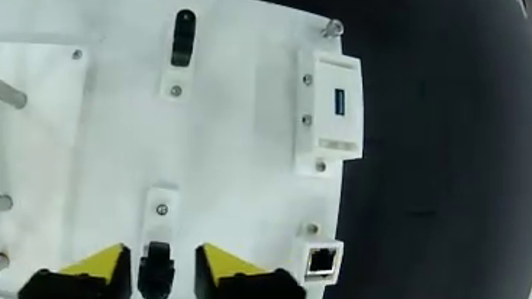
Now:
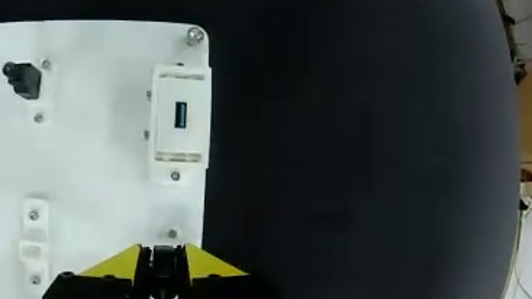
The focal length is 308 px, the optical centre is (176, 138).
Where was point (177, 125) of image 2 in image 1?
[337, 112]
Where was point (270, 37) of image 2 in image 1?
[383, 40]
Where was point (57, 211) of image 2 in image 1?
[187, 203]
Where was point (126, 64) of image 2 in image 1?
[270, 46]
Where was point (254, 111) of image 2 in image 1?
[375, 108]
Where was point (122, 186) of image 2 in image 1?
[266, 175]
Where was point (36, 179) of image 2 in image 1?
[165, 163]
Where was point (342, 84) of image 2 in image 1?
[435, 92]
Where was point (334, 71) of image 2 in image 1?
[429, 79]
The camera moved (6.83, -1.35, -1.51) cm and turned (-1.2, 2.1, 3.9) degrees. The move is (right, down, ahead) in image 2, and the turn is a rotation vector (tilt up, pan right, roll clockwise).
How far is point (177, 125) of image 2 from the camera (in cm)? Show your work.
In image 1: (337, 112)
Lens distortion: too large to triangulate
Estimated depth ≈ 14.6 cm
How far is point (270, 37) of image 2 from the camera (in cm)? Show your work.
In image 1: (383, 40)
Lens distortion: too large to triangulate
Estimated depth ≈ 18.3 cm
